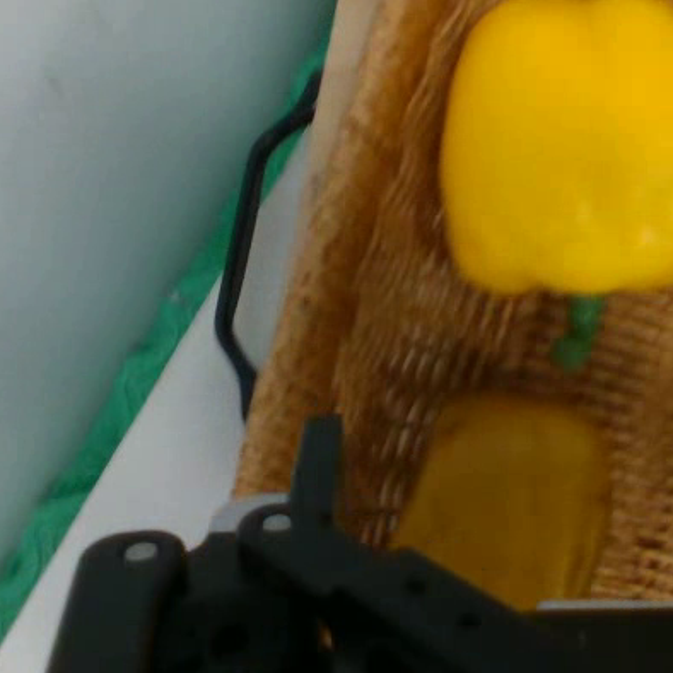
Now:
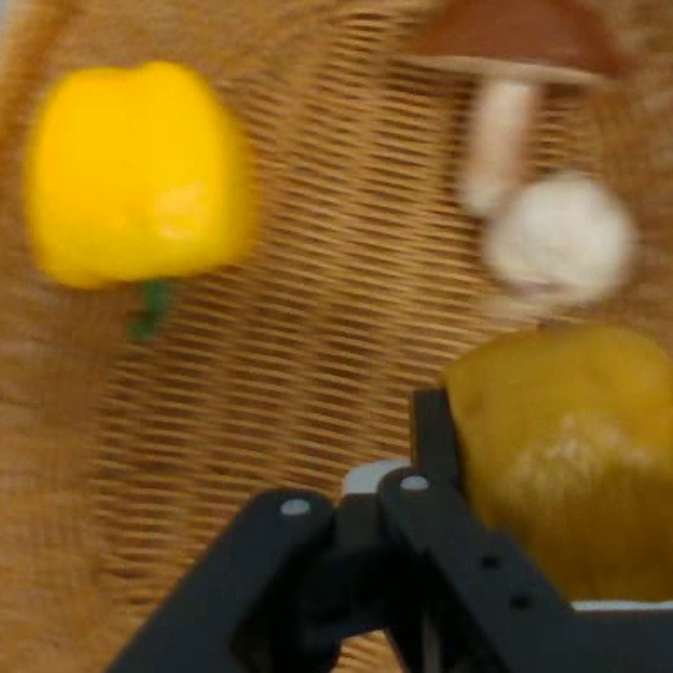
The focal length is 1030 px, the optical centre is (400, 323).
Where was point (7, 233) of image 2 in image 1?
[400, 212]
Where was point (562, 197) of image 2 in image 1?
out of view
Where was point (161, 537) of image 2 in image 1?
hidden
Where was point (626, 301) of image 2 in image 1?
out of view
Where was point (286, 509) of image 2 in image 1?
on the gripper
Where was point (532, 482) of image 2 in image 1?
out of view
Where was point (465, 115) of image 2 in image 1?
out of view
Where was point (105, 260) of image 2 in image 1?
[548, 261]
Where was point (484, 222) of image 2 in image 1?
out of view
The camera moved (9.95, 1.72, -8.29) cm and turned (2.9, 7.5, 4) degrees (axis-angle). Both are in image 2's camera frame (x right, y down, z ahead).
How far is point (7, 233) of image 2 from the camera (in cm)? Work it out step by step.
Match in image 1: (400, 212)
Lens distortion: small
Corrected for the turn = (400, 212) rotated by (-2.9, -7.5, -4) degrees = (259, 269)
Parallax in x = 259 − 7 = 252 px
Pixels from centre = 259 − 400 = -141 px
Depth = (focal length × move right − pixels from centre × move ahead) / parallax = (1030 × 9.95 − (-141) × (-8.29)) / 252 = (10248.5 − 1168.89) / 252 = 9079.61 / 252 = 36.0 cm
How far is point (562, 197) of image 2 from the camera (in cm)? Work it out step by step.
Match in image 1: out of view, so can't triangulate
Estimated depth ≈ 34.9 cm
